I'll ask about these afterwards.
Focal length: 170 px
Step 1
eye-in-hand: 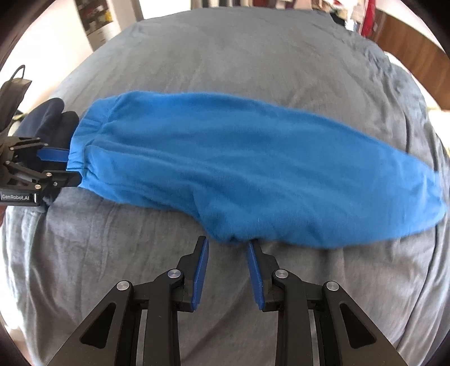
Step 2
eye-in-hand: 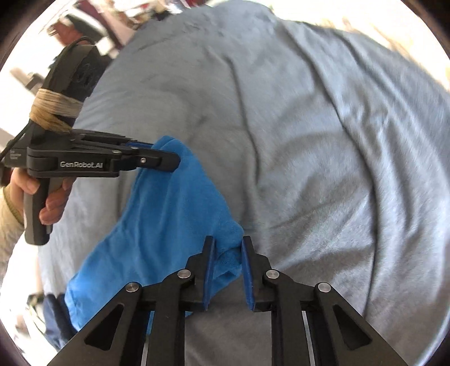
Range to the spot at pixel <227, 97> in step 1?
About 18.1 centimeters.
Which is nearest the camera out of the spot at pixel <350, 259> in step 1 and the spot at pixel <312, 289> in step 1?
The spot at pixel <312, 289> in step 1.
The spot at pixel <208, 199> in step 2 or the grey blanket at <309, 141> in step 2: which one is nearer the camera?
The spot at pixel <208, 199> in step 2.
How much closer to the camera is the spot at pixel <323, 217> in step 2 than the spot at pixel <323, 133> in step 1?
4.1 centimeters.
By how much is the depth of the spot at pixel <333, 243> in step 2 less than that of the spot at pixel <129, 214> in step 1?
3.4 centimeters.
